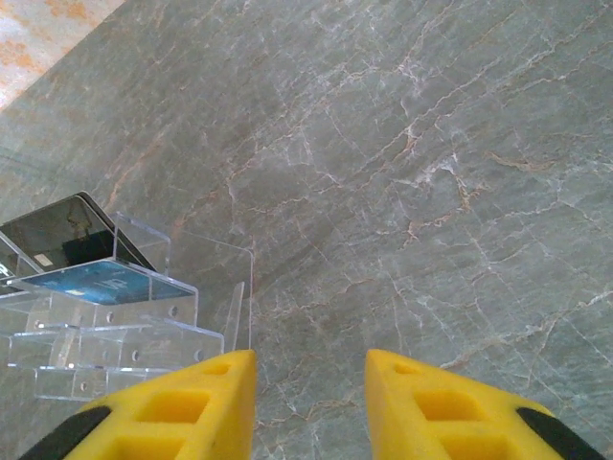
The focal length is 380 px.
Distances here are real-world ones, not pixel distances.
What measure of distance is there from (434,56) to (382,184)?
0.08 metres

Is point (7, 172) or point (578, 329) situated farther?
point (7, 172)

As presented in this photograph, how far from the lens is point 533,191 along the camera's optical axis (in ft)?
0.57

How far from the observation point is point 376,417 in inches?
3.14

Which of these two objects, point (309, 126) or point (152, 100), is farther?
point (152, 100)

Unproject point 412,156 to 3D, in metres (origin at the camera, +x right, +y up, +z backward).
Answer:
(0.057, 0.039, -0.210)

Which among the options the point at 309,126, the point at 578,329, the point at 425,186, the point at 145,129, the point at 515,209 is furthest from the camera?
the point at 145,129

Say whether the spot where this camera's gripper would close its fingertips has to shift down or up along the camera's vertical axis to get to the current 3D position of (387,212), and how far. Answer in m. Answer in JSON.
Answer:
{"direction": "up", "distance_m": 0.043}

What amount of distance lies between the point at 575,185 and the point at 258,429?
8.27 inches

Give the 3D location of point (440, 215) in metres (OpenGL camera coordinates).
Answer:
(0.067, 0.006, -0.194)

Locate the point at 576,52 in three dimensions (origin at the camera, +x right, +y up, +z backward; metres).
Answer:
(0.128, 0.084, -0.179)

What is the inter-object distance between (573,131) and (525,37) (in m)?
0.06

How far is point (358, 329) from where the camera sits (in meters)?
0.20

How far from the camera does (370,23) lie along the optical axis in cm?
25.1

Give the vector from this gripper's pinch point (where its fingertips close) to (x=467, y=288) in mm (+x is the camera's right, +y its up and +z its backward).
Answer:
(75, 6, -85)

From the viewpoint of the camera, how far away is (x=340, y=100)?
0.25 metres

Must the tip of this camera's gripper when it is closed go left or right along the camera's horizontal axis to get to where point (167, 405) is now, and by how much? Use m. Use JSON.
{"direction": "left", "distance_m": 0.028}

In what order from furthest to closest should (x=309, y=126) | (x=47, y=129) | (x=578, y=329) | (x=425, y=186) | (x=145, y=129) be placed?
(x=47, y=129) → (x=145, y=129) → (x=309, y=126) → (x=425, y=186) → (x=578, y=329)

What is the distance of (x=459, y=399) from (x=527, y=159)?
148 mm

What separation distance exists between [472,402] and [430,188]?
0.484 ft

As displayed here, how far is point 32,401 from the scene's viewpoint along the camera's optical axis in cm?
35.4

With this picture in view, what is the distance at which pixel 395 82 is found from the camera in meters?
0.23

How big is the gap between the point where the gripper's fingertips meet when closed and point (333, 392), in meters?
0.12

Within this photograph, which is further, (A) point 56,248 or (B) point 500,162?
(A) point 56,248

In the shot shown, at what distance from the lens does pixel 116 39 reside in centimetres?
45.6

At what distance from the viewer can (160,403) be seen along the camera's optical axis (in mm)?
70

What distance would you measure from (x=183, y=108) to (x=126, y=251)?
7.91 inches
